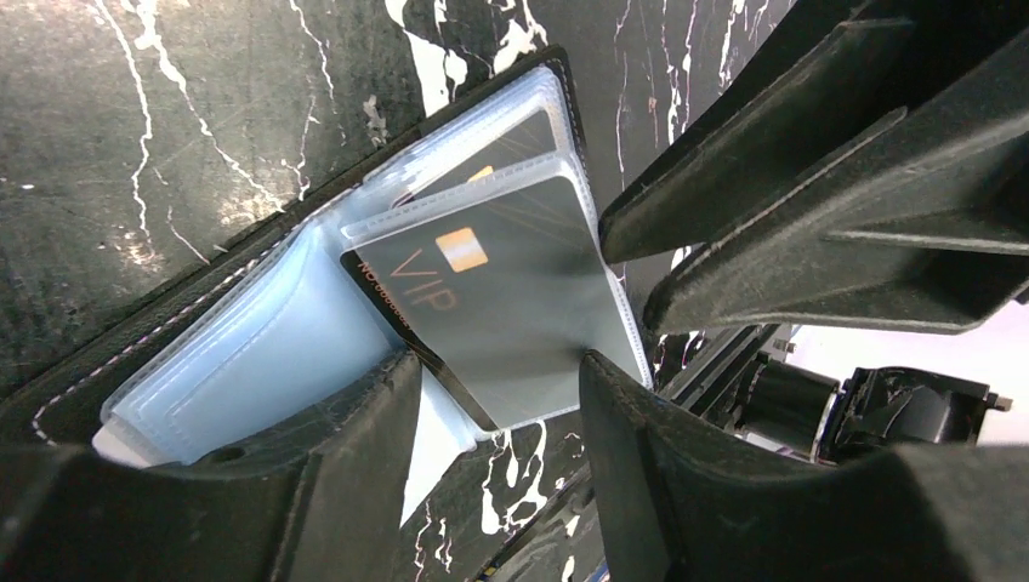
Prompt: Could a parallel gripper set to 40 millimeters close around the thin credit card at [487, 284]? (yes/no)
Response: no

